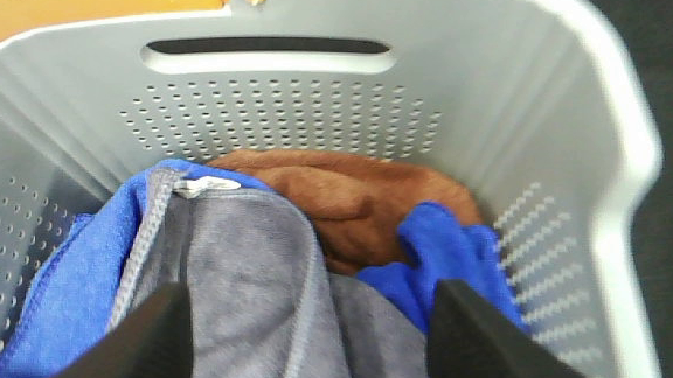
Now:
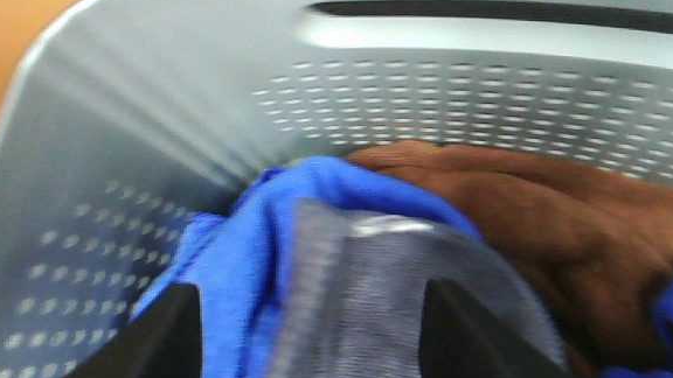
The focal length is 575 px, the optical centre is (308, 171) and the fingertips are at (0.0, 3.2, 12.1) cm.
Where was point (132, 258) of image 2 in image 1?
[28, 242]
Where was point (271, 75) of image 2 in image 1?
[129, 98]
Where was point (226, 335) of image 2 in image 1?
[102, 278]
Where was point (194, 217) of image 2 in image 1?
[76, 218]
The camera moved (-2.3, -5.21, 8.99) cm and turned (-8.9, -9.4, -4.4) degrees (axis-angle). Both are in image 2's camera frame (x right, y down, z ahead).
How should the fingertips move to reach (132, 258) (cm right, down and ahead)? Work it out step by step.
In image 1: (28, 242)
Lens distortion: small
Corrected for the turn = (28, 242) rotated by (8.9, 9.4, 4.4) degrees = (137, 134)
Shift in y = 134 - 258 = -124 px
Pixels from centre = 134 - 171 = -37 px
Depth = (focal length · move down - pixels from centre · move ahead) / shift = (575 · (-5.21) - (-37) · 8.99) / (-124) = (-2995.75 - (-332.63)) / (-124) = -2663.12 / (-124) = 21.5 cm
Right of the camera = (x - centre x) · depth / focal length = (132 - 308) · 21.5 / 575 = -6.6 cm
Down from the camera = (y - centre y) · depth / focal length = (258 - 171) · 21.5 / 575 = 3.3 cm
Offset = (right, down, depth) - fingertips = (-6.6, 3.3, 21.5) - (0.0, 3.2, 12.1) = (-6.6, 0.1, 9.4) cm
Between the fingers? no
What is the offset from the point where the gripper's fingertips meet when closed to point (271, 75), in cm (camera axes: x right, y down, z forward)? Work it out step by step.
In image 1: (129, 98)
Lens distortion: small
Corrected for the turn = (129, 98) rotated by (8.9, 9.4, 4.4) degrees = (234, -1)
Shift in y = -1 - 75 = -76 px
Pixels from centre = -1 - 171 = -172 px
Depth = (focal length · move down - pixels from centre · move ahead) / shift = (575 · (-5.21) - (-172) · 8.99) / (-76) = (-2995.75 - (-1546.28)) / (-76) = -1449.47 / (-76) = 19.1 cm
Right of the camera = (x - centre x) · depth / focal length = (271 - 308) · 19.1 / 575 = -1.2 cm
Down from the camera = (y - centre y) · depth / focal length = (75 - 171) · 19.1 / 575 = -3.2 cm
Offset = (right, down, depth) - fingertips = (-1.2, -3.2, 19.1) - (0.0, 3.2, 12.1) = (-1.2, -6.4, 7.0) cm
Between the fingers? no
